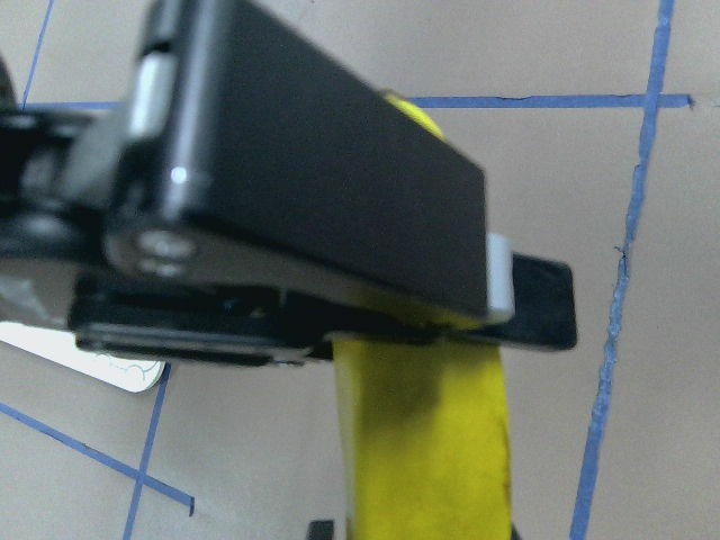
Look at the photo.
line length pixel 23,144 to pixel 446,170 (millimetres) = 66
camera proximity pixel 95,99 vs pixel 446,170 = pixel 446,170
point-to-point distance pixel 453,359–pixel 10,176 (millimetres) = 95
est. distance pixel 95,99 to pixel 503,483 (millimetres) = 718
